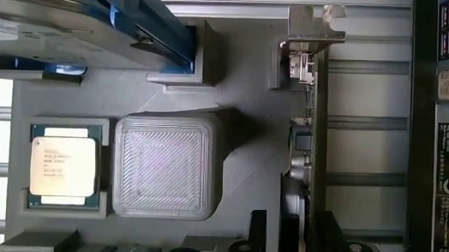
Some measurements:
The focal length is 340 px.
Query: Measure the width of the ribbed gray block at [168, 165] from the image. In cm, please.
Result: approximately 2.9 centimetres
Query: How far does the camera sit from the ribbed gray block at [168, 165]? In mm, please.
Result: approximately 90 millimetres
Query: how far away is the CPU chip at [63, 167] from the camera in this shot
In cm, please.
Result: approximately 21.3 centimetres
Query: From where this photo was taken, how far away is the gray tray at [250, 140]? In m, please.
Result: approximately 0.228 metres
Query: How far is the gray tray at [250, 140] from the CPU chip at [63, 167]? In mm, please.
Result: approximately 121 millimetres
